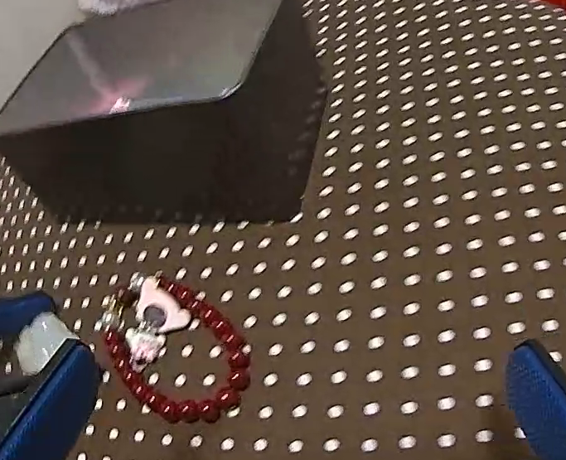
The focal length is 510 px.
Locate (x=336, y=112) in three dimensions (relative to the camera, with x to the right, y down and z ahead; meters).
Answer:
(0.027, -0.058, 0.248)

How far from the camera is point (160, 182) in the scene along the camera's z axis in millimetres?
211

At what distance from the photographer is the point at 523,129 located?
206mm

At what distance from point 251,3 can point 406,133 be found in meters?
0.095

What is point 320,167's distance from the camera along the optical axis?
22.8cm

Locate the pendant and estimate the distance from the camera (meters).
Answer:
(41, 338), 0.204 meters

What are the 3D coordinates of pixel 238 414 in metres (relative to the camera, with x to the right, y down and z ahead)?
(-0.016, 0.064, 0.168)

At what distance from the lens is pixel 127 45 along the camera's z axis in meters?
0.254

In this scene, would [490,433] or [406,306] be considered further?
[406,306]

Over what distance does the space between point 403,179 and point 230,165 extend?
73mm

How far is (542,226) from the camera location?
0.576 feet

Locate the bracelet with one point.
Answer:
(186, 409)

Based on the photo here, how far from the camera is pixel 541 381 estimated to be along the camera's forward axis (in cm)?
9.2

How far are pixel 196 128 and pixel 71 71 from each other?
4.80 inches

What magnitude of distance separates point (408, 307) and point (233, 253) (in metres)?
0.077

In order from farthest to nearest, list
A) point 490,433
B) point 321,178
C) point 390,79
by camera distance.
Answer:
point 390,79, point 321,178, point 490,433

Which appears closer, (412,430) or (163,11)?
(412,430)

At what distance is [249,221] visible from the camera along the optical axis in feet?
0.724

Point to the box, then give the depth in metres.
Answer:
[170,160], 0.197 metres

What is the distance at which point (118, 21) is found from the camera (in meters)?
0.250
